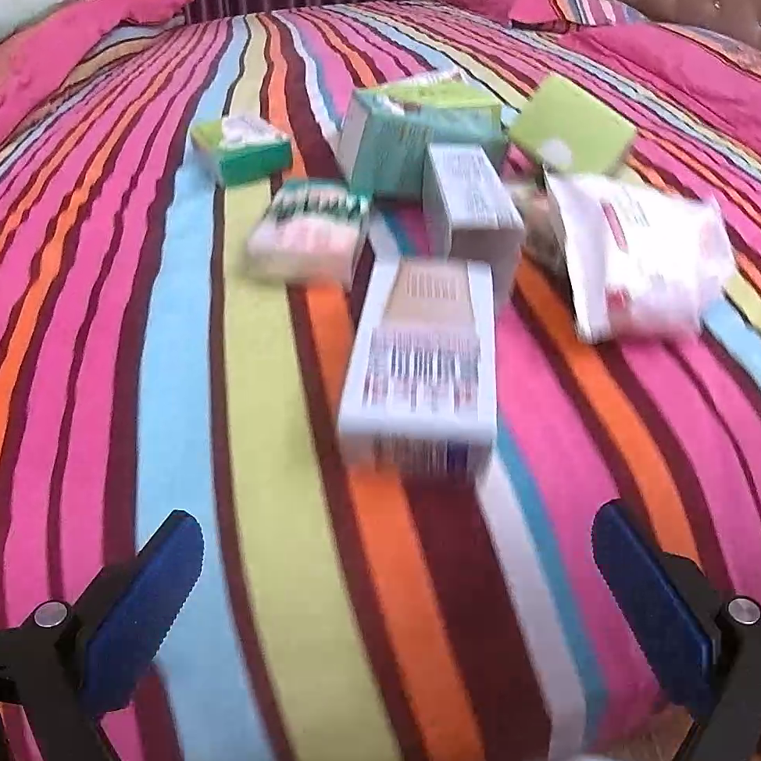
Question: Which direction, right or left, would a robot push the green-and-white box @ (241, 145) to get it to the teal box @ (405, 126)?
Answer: right

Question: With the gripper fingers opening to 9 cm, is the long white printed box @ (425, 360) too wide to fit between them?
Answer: No.

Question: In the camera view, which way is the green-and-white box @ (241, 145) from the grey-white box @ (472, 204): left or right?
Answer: left

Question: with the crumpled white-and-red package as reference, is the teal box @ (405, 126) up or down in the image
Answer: up

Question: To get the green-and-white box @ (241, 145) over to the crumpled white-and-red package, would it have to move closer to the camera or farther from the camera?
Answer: closer

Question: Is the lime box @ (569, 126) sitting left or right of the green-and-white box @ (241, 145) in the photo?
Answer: right

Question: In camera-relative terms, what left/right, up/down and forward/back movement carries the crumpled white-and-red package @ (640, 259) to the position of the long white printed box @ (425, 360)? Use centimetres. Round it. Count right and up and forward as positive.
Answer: (-9, -4, -2)

